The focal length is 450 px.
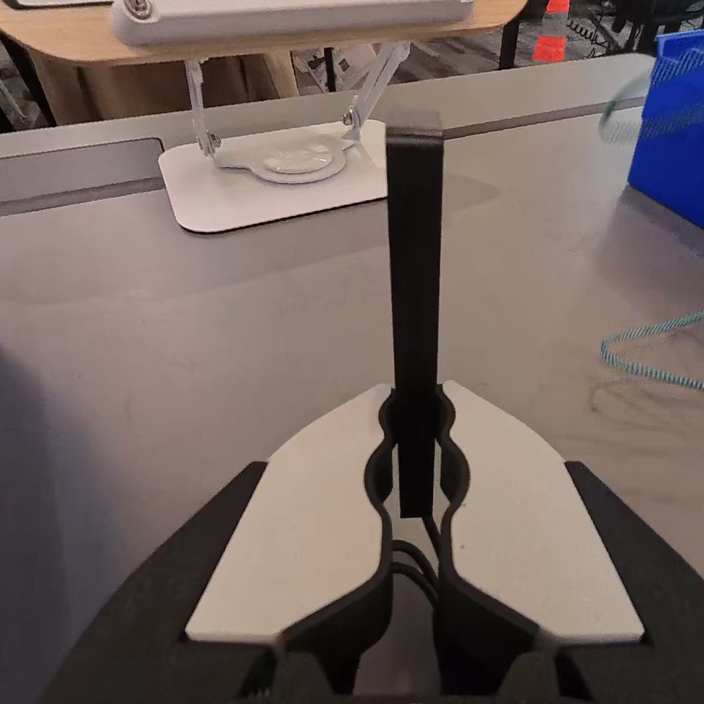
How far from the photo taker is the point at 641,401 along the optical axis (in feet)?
0.731

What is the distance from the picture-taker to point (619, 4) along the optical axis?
2479mm

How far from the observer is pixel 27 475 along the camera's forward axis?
23.0 cm

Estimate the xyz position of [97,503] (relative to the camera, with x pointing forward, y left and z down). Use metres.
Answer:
(0.214, 0.111, 0.071)

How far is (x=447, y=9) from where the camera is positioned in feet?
1.037

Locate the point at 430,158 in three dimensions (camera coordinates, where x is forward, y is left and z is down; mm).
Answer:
(84, -15, -33)

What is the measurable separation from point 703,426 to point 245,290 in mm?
288

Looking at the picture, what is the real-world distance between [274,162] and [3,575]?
1.187 feet

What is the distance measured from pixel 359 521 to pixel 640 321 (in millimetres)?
272

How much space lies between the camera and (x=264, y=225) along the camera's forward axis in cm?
38.7

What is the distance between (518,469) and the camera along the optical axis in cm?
8.6

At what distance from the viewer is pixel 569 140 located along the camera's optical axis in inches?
18.80

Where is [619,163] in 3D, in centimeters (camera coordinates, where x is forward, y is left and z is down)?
(43.4, -26.3, -17.8)

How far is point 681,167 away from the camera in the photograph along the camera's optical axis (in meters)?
0.345

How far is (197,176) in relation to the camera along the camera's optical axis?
0.448 meters
